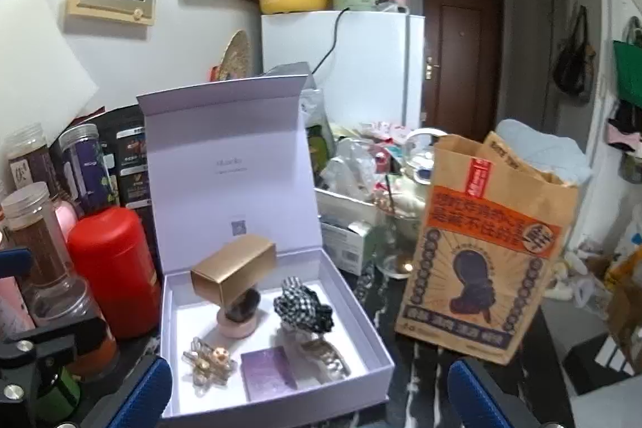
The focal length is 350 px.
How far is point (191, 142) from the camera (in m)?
0.428
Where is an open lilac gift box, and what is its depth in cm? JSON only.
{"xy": [376, 351], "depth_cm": 34.7}
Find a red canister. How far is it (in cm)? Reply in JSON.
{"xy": [113, 270], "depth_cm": 35.2}
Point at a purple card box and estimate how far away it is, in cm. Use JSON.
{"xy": [267, 374], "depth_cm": 35.0}
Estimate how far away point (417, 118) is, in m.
0.994
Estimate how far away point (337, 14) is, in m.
0.848
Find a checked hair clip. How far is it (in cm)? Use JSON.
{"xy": [303, 311], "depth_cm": 32.1}
